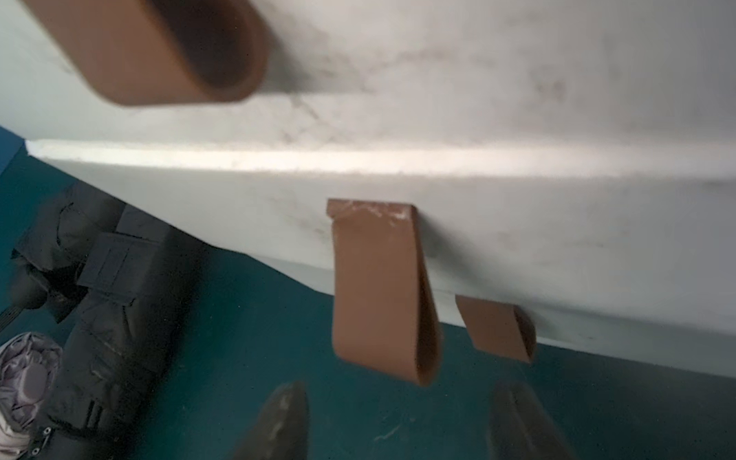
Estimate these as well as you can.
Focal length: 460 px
depth check: pixel (228, 138) vs pixel (220, 280), which is farther
Answer: pixel (220, 280)
At what distance from the camera does pixel (419, 315) appear, in centimeters?
Answer: approximately 8.8 centimeters
in the picture how much farther away pixel (46, 86) is than pixel (324, 116)
Measure in centimeters.
Answer: approximately 2.8 centimeters
depth of pixel (113, 175) relative to pixel (461, 50), how much more
Measure in centimeters.
Answer: approximately 8.0 centimeters
Roughly how far is pixel (324, 116) from pixel (113, 175) in the actual scene, in centimeters?
Answer: approximately 8.5 centimeters
